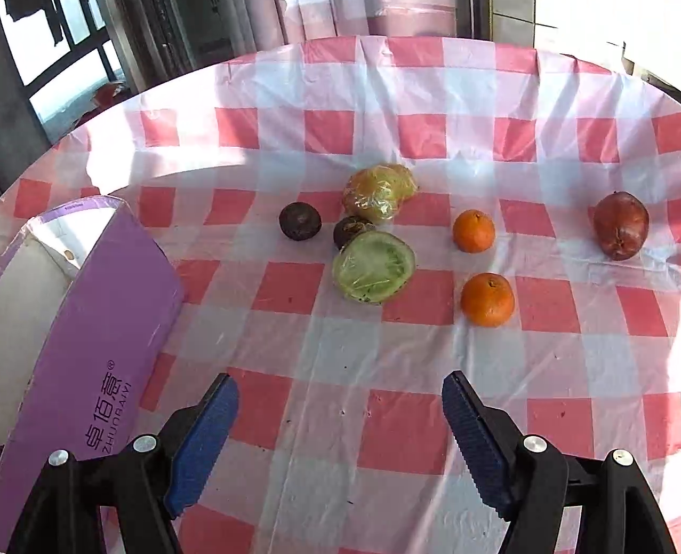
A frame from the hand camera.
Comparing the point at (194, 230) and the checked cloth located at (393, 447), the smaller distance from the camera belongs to the checked cloth located at (393, 447).
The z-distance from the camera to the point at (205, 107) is 33.2 centimetres.
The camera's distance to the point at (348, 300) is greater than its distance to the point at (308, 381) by 4.0 centimetres.
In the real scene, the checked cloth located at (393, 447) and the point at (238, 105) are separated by 37.2 centimetres, point to point.
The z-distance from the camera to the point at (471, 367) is 21.4 centimetres.
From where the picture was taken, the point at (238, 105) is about 33.2 centimetres away.
